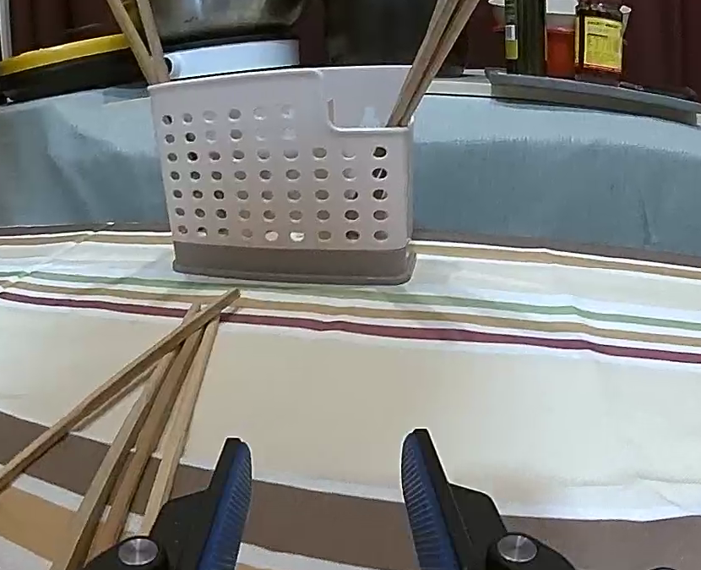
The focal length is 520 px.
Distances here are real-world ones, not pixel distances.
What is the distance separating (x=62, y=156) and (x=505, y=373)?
689mm

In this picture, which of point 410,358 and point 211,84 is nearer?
point 410,358

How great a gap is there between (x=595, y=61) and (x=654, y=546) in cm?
62.2

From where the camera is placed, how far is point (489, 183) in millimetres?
538

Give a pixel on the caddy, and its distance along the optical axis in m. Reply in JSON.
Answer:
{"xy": [285, 178], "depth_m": 0.341}

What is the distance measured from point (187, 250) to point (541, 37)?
54.1 cm

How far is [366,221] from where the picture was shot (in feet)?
1.134

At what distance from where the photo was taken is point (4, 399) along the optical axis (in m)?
0.235

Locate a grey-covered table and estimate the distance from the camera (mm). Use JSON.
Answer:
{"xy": [573, 161], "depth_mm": 510}

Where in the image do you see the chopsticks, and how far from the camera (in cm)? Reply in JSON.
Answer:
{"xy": [159, 406], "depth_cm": 23.1}

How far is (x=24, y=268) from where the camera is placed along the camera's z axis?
42.3cm

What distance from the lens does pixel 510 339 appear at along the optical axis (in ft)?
0.935

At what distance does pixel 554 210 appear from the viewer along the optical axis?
0.533m

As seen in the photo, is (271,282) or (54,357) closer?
(54,357)

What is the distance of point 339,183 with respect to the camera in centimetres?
33.6

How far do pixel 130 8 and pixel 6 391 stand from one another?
2.145ft

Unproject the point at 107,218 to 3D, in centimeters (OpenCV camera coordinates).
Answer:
(-34.0, -9.8, 67.3)

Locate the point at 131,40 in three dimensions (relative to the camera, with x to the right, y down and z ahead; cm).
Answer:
(-15.2, -17.7, 31.6)

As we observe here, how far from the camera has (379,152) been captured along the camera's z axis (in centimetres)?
32.7

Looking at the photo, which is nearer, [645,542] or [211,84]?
[645,542]
